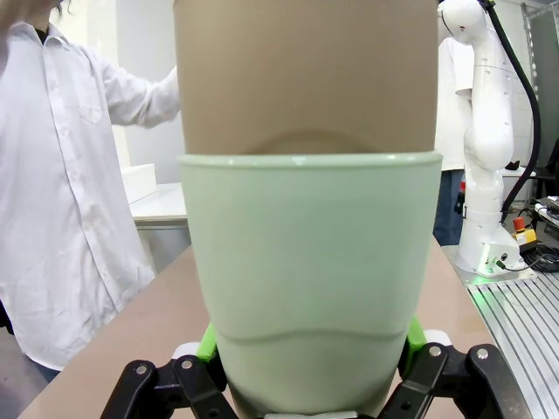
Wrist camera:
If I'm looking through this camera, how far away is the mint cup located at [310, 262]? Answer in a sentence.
The mint cup located at [310, 262] lies at roughly 65 millimeters from the camera.
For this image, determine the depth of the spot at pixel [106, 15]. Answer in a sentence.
In this image, the depth of the spot at pixel [106, 15] is roughly 1567 millimeters.
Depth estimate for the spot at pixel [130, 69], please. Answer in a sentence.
The estimated depth of the spot at pixel [130, 69] from the camera is 1794 millimeters.
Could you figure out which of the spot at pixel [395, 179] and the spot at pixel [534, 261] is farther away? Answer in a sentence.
Between the spot at pixel [534, 261] and the spot at pixel [395, 179], the one that lies farther from the camera is the spot at pixel [534, 261].
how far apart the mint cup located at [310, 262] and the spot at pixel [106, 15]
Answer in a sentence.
Between the mint cup located at [310, 262] and the spot at pixel [106, 15], the distance is 2300 millimeters.
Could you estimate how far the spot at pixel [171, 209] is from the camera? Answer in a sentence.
The camera is separated from the spot at pixel [171, 209] by 1197 millimeters.
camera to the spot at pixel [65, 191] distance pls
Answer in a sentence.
The image puts the spot at pixel [65, 191] at a depth of 468 millimeters.
